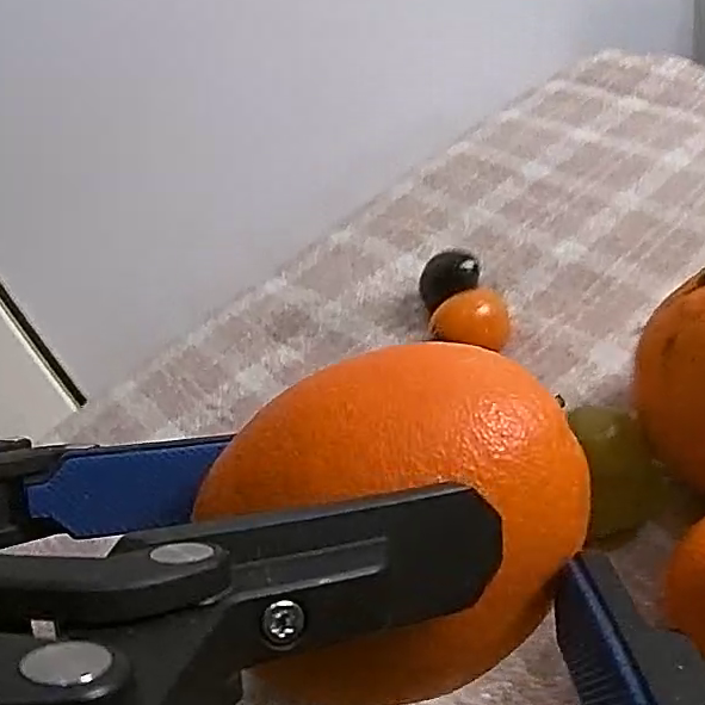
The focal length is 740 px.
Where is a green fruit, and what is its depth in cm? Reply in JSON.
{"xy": [629, 488], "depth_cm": 17.6}
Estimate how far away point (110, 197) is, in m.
0.287
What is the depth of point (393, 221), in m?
0.323
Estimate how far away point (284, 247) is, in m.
0.350
